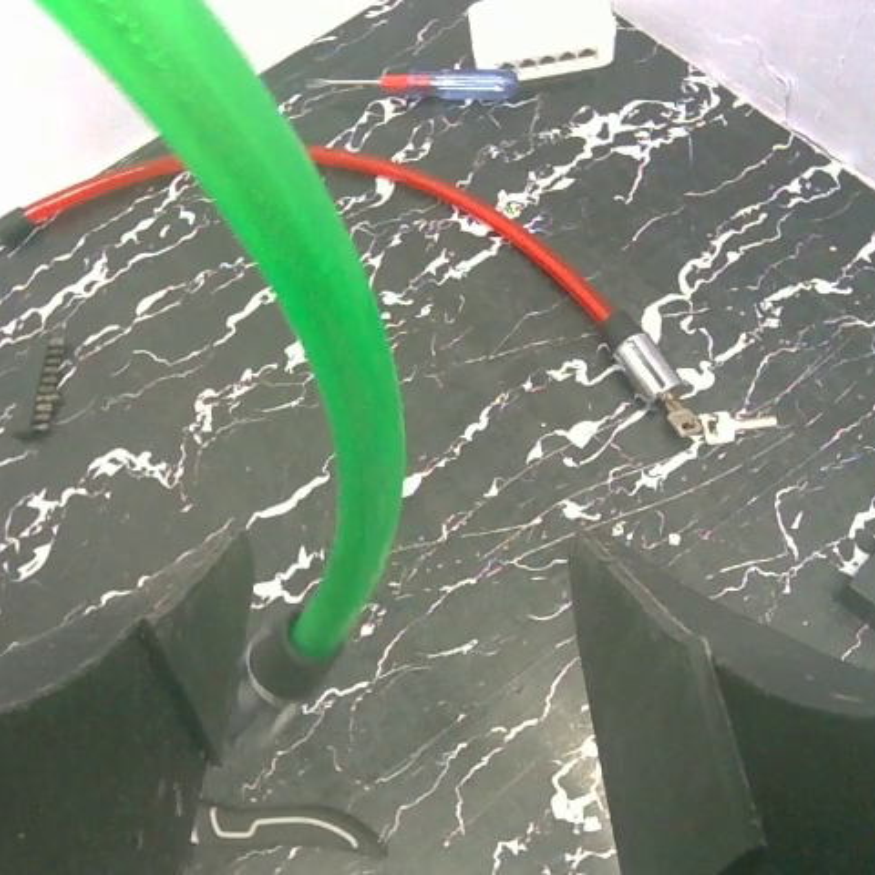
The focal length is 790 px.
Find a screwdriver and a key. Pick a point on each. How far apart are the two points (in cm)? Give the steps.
Screwdriver: pixel (440, 82), depth ≈ 59.3 cm
Key: pixel (724, 427), depth ≈ 44.6 cm
Gap across the image ≈ 30.6 cm
Depth gap = 59.3 - 44.6 = 14.7 cm
Distance = sqrt(gap across the image^2 + depth gap^2) = sqrt(30.6^2 + 14.7^2) = 33.9 cm
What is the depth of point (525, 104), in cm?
58.6
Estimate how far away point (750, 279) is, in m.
0.489
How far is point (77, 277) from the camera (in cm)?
58.7
